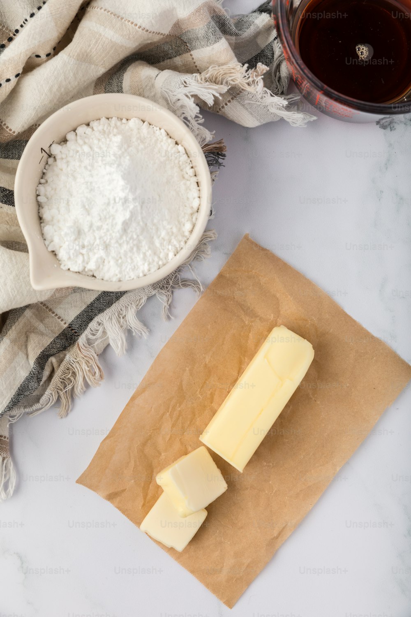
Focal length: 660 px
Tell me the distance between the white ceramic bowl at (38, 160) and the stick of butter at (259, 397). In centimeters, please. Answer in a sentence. From the white ceramic bowl at (38, 160) to the stick of butter at (259, 397) it is 20.9 cm.
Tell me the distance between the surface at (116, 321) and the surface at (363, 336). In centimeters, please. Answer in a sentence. From the surface at (116, 321) to the surface at (363, 336) it is 17.7 cm.
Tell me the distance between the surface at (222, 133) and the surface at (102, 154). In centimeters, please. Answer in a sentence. From the surface at (222, 133) to the surface at (102, 154) it is 10.8 cm.
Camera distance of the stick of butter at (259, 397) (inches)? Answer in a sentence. The z-distance from the camera to the stick of butter at (259, 397) is 17.5 in.
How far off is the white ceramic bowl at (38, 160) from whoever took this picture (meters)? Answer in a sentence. Measured from the camera, the white ceramic bowl at (38, 160) is 0.414 m away.
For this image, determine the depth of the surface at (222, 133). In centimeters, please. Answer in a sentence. The camera is separated from the surface at (222, 133) by 47.9 cm.
